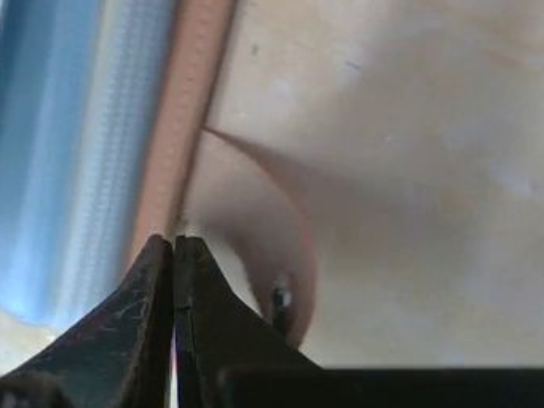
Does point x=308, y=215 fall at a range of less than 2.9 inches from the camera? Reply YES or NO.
NO

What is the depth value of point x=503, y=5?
It's roughly 4.6 inches from the lens.

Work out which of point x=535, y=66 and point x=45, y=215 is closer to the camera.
Going with point x=535, y=66.

